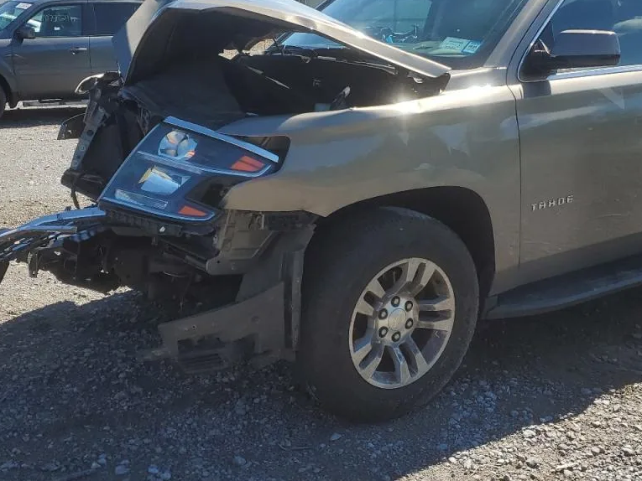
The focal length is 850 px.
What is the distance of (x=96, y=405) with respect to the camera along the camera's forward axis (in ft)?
12.4

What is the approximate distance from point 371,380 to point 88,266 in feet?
4.23

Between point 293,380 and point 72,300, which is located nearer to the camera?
point 293,380

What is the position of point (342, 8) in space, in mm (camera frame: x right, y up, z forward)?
(121, 1283, 4681)

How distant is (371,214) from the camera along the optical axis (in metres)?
3.39

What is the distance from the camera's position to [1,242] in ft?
12.1

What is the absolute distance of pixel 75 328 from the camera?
4550 mm

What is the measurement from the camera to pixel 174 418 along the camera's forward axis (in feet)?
12.0

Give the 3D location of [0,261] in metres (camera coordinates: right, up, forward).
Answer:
(-1.35, -0.09, 3.69)

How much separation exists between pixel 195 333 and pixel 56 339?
1.54m

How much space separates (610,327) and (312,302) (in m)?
2.16

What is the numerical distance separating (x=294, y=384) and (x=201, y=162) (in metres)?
1.23

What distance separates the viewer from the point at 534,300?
3.89 metres

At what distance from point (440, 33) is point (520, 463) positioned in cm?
200

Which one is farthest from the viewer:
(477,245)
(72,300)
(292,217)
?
(72,300)

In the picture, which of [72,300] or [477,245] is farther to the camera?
[72,300]

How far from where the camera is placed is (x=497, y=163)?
357 cm

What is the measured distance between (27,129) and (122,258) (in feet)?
30.4

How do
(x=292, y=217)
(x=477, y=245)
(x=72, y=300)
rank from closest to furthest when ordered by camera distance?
(x=292, y=217)
(x=477, y=245)
(x=72, y=300)

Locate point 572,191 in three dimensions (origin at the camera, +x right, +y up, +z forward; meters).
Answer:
(1.15, 0.22, 3.85)

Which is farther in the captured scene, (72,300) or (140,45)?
(72,300)

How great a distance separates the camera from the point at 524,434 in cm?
354

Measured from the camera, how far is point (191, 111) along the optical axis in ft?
11.6
